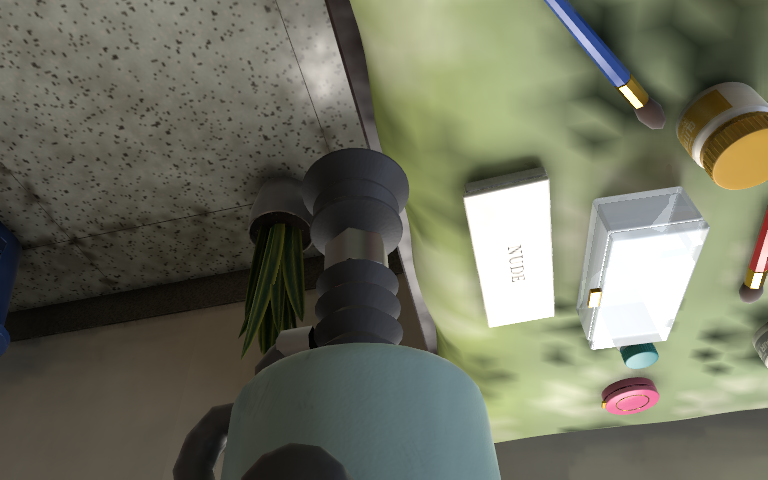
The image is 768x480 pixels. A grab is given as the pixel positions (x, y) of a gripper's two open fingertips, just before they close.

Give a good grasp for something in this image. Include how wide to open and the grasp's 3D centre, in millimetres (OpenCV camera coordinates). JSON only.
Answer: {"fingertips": [[466, 261], [557, 243]], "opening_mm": 90, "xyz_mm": [126, 13, 527]}

